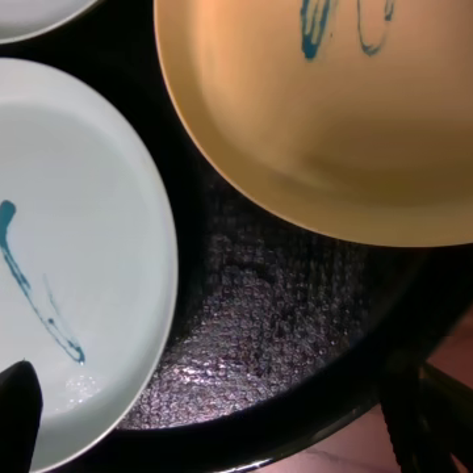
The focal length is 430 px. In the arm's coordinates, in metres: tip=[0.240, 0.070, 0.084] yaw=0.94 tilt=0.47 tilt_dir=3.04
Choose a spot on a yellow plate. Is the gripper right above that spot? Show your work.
Yellow plate: pixel (407, 120)
Spot straight below the gripper: (251, 311)
Offset right in the image ≈ 0.056 m
Offset up in the image ≈ 0.074 m
Image right, in the arm's axes = (cos(yaw), sin(yaw)) = (cos(0.94), sin(0.94)) = (0.590, 0.808)
Image up, in the arm's axes = (-sin(yaw), cos(yaw)) = (-0.808, 0.590)
Move = offset right * image right + offset up * image up = 0.056 * (0.590, 0.808) + 0.074 * (-0.808, 0.590) = (-0.027, 0.089) m
Target = tip + move = (0.240, 0.070) + (-0.027, 0.089) = (0.213, 0.159) m
Length of the move = sqrt((-0.027)^2 + 0.089^2) = 0.093 m
Lined up (within 0.02 m)? 0.093 >= 0.02, so no
